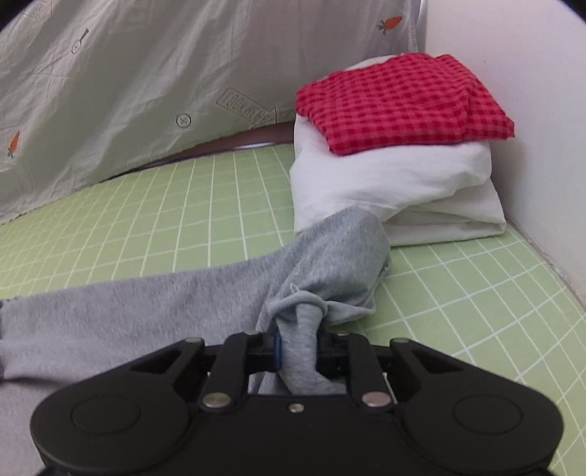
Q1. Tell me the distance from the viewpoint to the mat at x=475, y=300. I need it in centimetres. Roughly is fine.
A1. 22

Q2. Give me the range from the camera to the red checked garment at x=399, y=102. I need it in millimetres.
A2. 273

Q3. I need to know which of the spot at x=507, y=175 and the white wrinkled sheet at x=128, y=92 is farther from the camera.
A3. white wrinkled sheet at x=128, y=92

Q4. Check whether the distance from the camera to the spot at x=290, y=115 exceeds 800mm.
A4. nope

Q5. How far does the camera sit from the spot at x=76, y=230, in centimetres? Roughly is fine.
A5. 32

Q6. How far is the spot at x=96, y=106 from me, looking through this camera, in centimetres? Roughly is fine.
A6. 35

